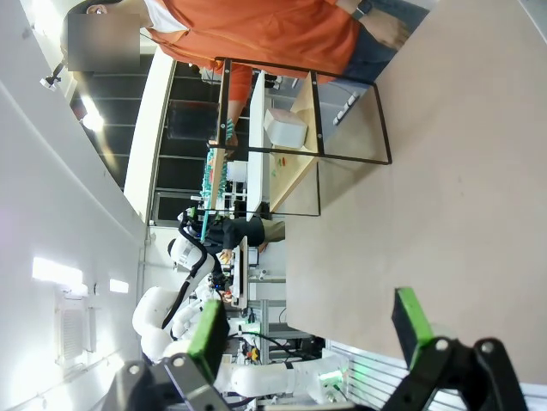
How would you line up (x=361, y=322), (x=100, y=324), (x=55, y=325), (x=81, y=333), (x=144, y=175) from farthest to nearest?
(x=144, y=175), (x=100, y=324), (x=81, y=333), (x=55, y=325), (x=361, y=322)

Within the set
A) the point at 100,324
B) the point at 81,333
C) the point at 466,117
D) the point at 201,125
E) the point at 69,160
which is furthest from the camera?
the point at 100,324

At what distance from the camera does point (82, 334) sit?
2930 mm

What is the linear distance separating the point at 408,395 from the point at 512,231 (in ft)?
1.089

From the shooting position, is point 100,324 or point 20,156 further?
point 100,324

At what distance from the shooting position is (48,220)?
90.81 inches

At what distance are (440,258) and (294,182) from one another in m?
0.358

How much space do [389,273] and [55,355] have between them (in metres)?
3.167

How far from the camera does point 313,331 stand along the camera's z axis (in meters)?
0.925

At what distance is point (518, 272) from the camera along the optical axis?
0.283 meters

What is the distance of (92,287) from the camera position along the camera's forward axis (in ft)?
10.937

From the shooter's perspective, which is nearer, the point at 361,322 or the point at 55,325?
the point at 361,322

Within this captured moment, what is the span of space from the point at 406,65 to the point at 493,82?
0.744 ft

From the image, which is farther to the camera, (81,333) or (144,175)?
(144,175)

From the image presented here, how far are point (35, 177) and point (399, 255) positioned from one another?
104.51 inches

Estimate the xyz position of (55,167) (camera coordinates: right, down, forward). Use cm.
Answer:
(-197.1, -36.2, 234.5)

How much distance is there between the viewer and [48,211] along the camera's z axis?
2.300m

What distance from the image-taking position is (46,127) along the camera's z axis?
6.853ft

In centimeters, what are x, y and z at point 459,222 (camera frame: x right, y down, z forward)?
(26.5, 2.2, 39.2)

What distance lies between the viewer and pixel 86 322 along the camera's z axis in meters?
3.081

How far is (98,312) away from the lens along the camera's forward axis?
3.499 metres

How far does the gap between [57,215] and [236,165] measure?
2.802 meters

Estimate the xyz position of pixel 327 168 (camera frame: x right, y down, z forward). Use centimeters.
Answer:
(15.8, -11.0, 90.4)
